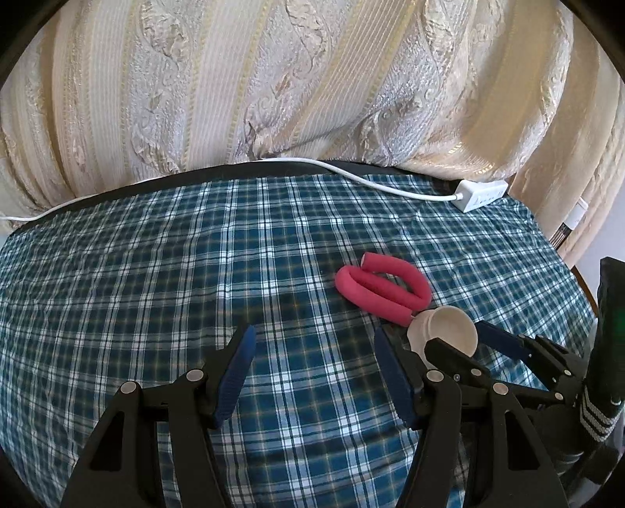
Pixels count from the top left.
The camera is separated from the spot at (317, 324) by 18.1 cm.
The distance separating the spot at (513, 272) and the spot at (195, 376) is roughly 35.4 cm.
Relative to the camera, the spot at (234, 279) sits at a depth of 19.8 cm.
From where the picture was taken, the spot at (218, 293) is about 18.7 cm away.
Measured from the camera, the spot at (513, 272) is 24.1 cm away.
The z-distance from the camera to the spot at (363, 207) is 28.5 cm.
